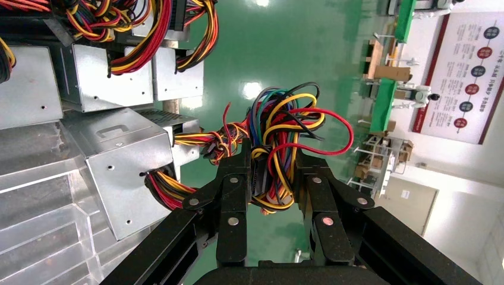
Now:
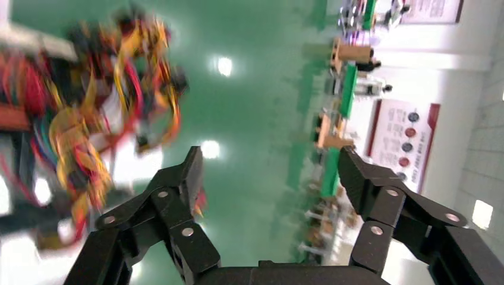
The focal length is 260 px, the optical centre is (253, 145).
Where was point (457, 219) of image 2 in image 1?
on the gripper
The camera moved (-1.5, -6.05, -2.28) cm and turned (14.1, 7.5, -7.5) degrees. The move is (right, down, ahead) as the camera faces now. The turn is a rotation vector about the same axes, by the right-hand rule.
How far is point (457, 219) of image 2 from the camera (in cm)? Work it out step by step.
Match in image 1: it moves with the camera, so can't triangulate
Depth by eye ~ 9.6 cm
